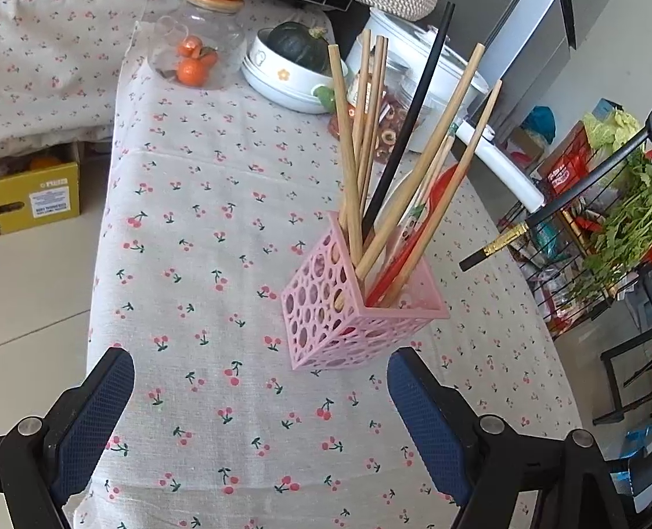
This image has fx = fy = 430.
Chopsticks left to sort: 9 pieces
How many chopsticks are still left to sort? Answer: There are 9 pieces left to sort.
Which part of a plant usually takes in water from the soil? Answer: The roots
Is it more than 50 centimetres from the camera to the cherry-print tablecloth at x=215, y=444? (Y/N) Answer: N
What's the distance between the surface at x=2, y=308 and the surface at x=319, y=285? Answer: They're about 53.3 centimetres apart.
What's the spatial distance between the surface at x=452, y=297 and the pink perforated holder at x=348, y=310? Answer: Best guess: 25.3 centimetres.
How far is the green squash at x=298, y=44 from the cherry-print tablecloth at x=215, y=444? Answer: Close to 48.4 centimetres.
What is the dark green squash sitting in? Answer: A white bowl
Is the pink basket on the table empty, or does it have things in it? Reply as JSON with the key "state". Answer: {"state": "has things in it"}
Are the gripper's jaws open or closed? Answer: Open
